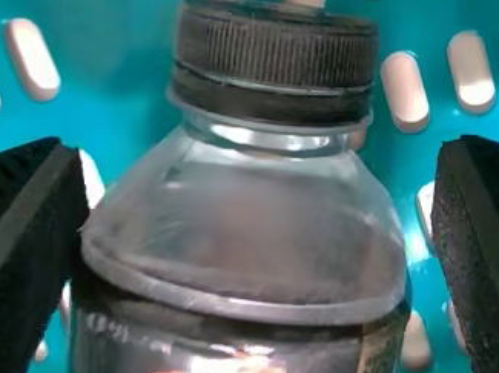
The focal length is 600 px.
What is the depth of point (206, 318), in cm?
9.8
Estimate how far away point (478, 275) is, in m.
0.091
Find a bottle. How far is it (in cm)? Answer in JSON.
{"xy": [241, 306], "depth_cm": 9.8}
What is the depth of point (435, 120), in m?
0.160
